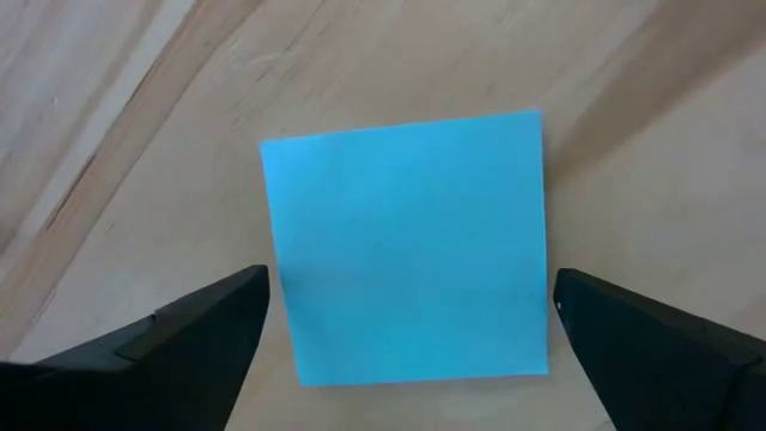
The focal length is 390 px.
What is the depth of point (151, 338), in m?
0.064
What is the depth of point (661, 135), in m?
0.106
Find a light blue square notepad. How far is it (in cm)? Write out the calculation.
Position in the image: (405, 202)
Opposite edges: (277, 257), (544, 242)
Size in the image = √((544 − 277)² + (257 − 242)²) = 267 px
Physical size ≈ 7.4 cm
Depth = focal length × physical size / size in the image = 390 × 7.4 / 267 = 10.8 cm
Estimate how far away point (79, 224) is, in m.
0.122
